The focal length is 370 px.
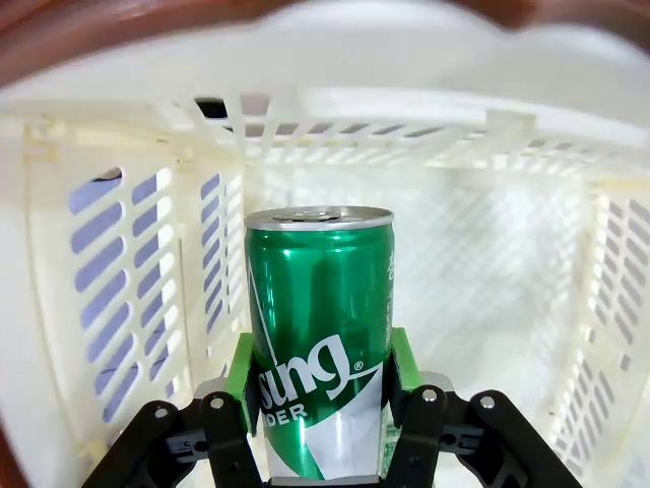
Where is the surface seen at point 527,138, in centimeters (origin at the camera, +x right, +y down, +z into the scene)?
(6.8, -3.7, 10.7)

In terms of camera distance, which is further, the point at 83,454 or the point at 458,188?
the point at 458,188

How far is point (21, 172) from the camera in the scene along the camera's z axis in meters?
0.06

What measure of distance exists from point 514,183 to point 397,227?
0.269 feet

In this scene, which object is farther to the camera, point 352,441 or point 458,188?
point 458,188

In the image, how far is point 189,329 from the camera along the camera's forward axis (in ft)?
0.52

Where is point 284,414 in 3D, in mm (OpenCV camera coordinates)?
(-13, 56, 119)

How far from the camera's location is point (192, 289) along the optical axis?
16.2cm

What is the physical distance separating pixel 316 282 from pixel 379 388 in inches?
1.87

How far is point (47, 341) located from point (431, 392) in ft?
0.35

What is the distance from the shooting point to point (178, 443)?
90 millimetres

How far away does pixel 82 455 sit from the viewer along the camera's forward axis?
0.260 feet

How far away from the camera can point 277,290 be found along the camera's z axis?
11.0 cm

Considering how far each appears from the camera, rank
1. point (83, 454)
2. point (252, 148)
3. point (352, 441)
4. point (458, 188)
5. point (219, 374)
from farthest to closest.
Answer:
point (458, 188) > point (219, 374) > point (252, 148) > point (352, 441) > point (83, 454)

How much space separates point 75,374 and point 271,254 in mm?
69

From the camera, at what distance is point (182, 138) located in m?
0.12

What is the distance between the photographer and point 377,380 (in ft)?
0.40

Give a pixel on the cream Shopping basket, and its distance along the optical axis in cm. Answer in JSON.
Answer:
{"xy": [132, 265], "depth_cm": 11.5}

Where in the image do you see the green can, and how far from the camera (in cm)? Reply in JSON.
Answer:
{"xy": [320, 334], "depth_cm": 11.0}
